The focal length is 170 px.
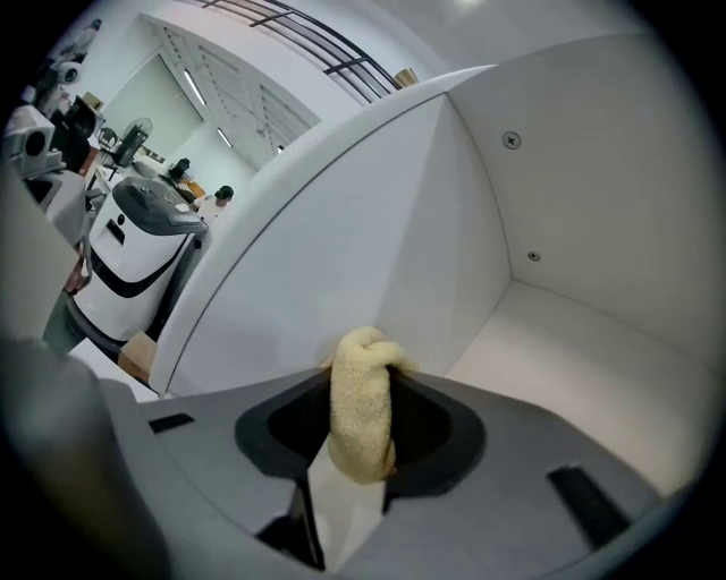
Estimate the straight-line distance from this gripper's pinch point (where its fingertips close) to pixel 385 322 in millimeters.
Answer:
37

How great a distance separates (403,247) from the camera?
10.5 cm

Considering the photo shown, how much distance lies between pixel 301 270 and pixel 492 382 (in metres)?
0.22

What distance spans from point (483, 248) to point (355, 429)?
178 mm

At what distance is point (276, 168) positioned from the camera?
0.07 m

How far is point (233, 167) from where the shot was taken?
12.237ft

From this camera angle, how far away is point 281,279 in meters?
0.08

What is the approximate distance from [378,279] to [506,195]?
0.15 meters

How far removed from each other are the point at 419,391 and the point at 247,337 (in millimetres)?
91

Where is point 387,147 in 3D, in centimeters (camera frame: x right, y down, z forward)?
(1.3, -8.0, 8.2)

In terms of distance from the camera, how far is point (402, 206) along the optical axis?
0.316 ft

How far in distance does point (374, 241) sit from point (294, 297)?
0.179 feet

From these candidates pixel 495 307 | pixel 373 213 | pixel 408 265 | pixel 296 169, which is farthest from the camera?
pixel 495 307

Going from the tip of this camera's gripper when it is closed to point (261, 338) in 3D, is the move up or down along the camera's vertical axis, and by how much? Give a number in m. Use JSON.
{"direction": "up", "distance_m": 0.024}

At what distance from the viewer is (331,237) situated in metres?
0.09

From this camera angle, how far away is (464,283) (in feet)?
0.47

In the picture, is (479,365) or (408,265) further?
(479,365)

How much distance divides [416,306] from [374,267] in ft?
0.16

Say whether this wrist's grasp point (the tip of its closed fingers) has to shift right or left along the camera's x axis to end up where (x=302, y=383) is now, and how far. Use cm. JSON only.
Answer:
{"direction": "left", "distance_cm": 2.3}

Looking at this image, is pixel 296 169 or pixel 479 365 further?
pixel 479 365

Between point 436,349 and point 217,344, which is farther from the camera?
point 436,349

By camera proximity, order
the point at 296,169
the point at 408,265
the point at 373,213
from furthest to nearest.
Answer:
the point at 408,265 → the point at 373,213 → the point at 296,169

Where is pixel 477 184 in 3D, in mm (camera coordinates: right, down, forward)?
(95, -87, 116)

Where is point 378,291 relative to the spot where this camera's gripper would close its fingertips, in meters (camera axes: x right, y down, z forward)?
(0.016, -0.050, 0.001)

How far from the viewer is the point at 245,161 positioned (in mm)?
3808

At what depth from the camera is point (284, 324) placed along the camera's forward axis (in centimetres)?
8.9

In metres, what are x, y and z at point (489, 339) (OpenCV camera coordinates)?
(0.157, 0.067, 0.181)
